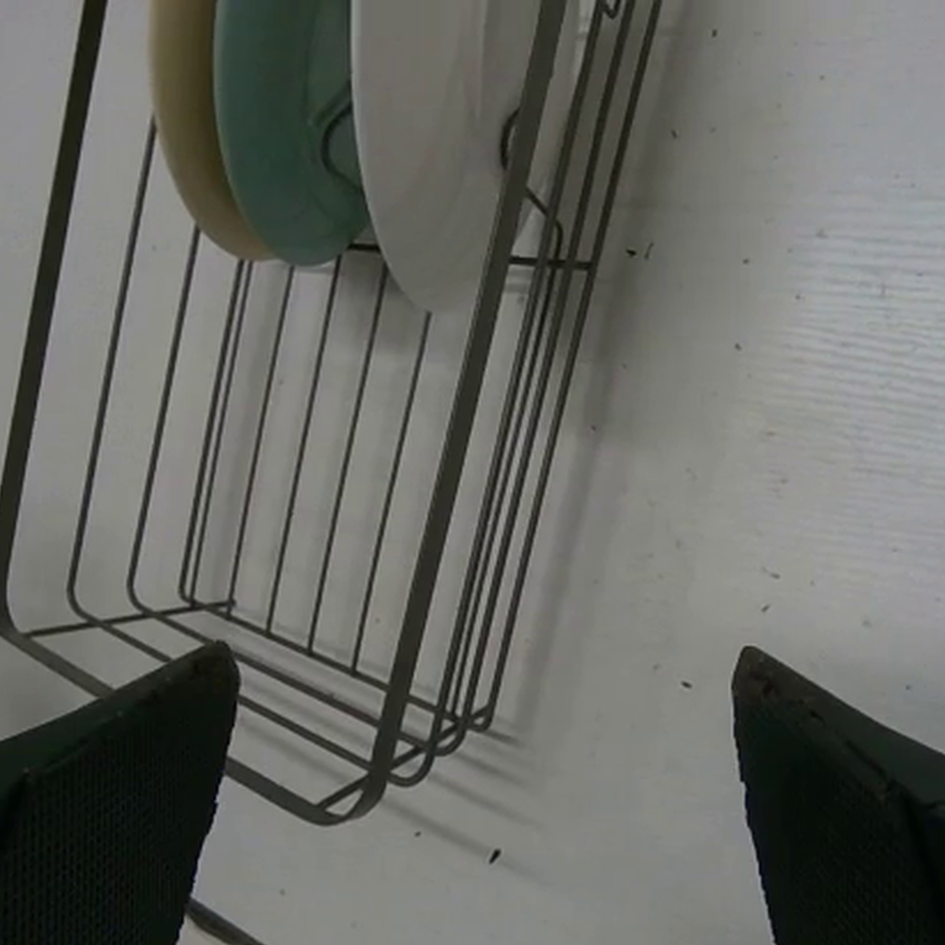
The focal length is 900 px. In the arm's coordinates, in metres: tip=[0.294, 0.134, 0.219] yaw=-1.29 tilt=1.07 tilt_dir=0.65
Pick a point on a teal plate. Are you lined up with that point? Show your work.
Teal plate: at (281, 51)
Where the gripper would land, going straight down: (817, 647)
Error right in the picture ≈ -0.149 m
Error up in the picture ≈ 0.206 m
Picture right, in the arm's axes = (cos(yaw), sin(yaw)) = (cos(-1.29), sin(-1.29)) = (0.277, -0.961)
Picture up, in the arm's axes = (-sin(yaw), cos(yaw)) = (0.961, 0.277)
Move = error right × picture right + error up × picture up = -0.149 × (0.277, -0.961) + 0.206 × (0.961, 0.277) = (0.157, 0.200) m
Target = tip + move = (0.294, 0.134) + (0.157, 0.200) = (0.451, 0.334) m
Length of the move = √(0.157² + 0.200²) = 0.254 m
Lined up (within 0.02 m)? 0.254 ≥ 0.02, so no
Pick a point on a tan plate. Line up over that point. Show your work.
Tan plate: at (180, 56)
Where the gripper would land, going straight down: (817, 647)
Error right in the picture ≈ -0.183 m
Error up in the picture ≈ 0.208 m
Picture right, in the arm's axes = (cos(yaw), sin(yaw)) = (cos(-1.29), sin(-1.29)) = (0.277, -0.961)
Picture up, in the arm's axes = (-sin(yaw), cos(yaw)) = (0.961, 0.277)
Move = error right × picture right + error up × picture up = -0.183 × (0.277, -0.961) + 0.208 × (0.961, 0.277) = (0.149, 0.233) m
Target = tip + move = (0.294, 0.134) + (0.149, 0.233) = (0.443, 0.367) m
Length of the move = √(0.149² + 0.233²) = 0.277 m
Lined up already (within 0.02 m)? 0.277 ≥ 0.02, so no
